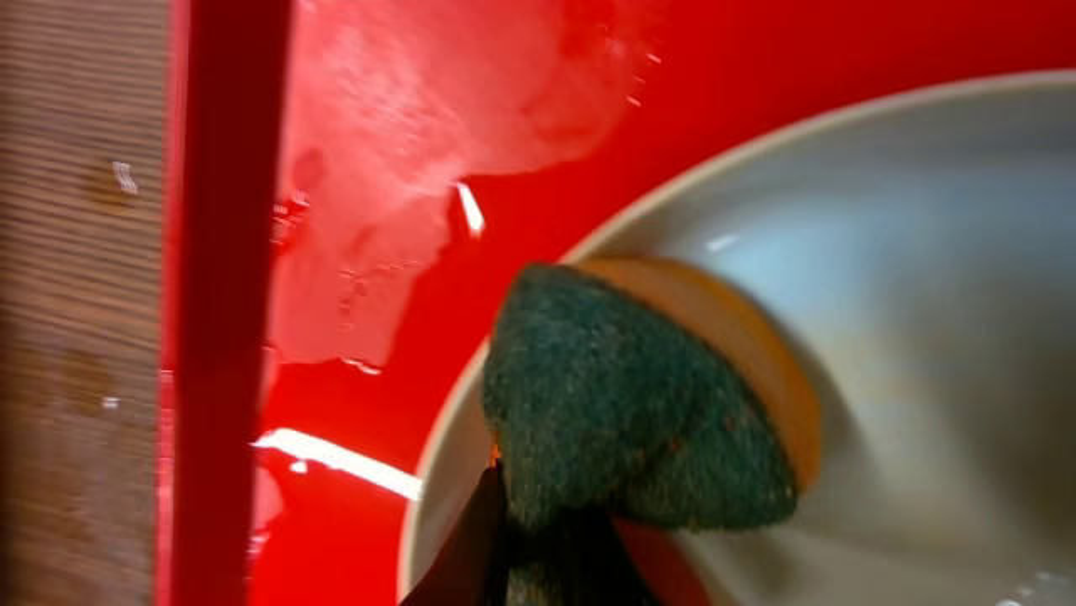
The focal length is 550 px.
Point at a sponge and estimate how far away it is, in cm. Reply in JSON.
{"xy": [651, 403], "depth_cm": 7.9}
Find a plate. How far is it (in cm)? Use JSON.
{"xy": [883, 219], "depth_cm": 8.6}
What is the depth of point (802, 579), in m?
0.098
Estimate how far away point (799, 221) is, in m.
0.089
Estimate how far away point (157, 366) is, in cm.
13.9
